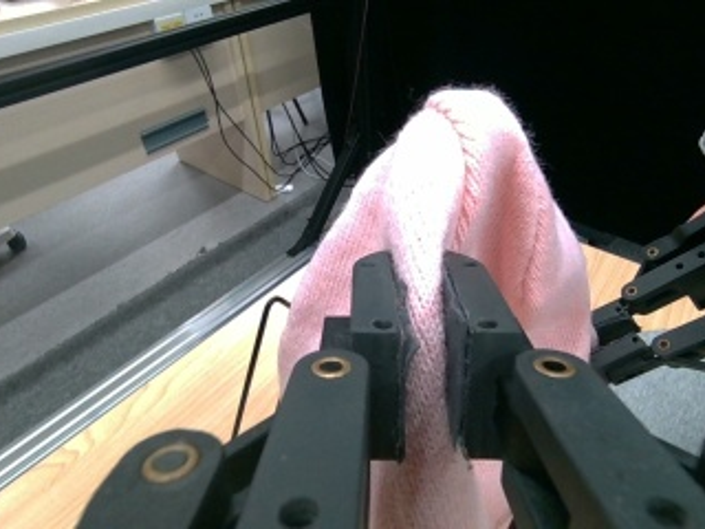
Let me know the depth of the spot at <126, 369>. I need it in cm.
119.2 centimetres
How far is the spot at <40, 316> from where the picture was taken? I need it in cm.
135.3 centimetres
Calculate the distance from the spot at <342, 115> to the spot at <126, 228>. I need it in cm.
83.8 centimetres
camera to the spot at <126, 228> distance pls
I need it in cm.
166.1 centimetres
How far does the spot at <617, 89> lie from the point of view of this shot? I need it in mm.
1040 millimetres
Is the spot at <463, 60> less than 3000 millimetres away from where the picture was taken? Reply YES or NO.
YES
